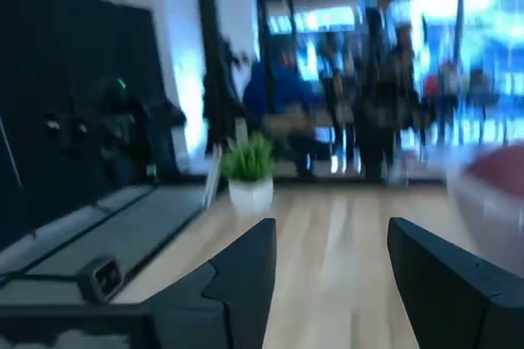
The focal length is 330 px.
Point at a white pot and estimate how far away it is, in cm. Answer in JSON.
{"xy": [252, 195], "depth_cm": 64.8}
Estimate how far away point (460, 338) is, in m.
0.066
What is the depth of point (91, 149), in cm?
70.5
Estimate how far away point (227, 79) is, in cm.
76.9
